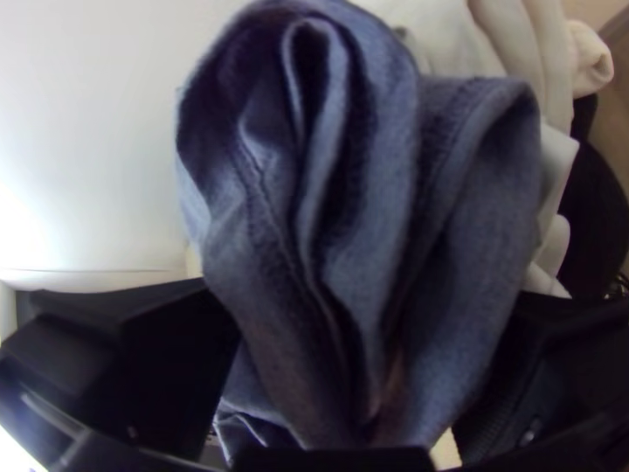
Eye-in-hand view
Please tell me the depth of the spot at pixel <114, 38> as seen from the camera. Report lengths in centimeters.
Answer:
30 centimeters.
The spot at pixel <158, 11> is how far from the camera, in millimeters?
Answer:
293 millimeters.
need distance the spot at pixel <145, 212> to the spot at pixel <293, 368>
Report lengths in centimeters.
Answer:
95 centimeters.
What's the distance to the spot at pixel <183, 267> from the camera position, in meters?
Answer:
1.47 meters.
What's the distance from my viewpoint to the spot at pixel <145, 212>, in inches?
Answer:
33 inches.
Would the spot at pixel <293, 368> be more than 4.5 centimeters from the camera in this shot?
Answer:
Yes.
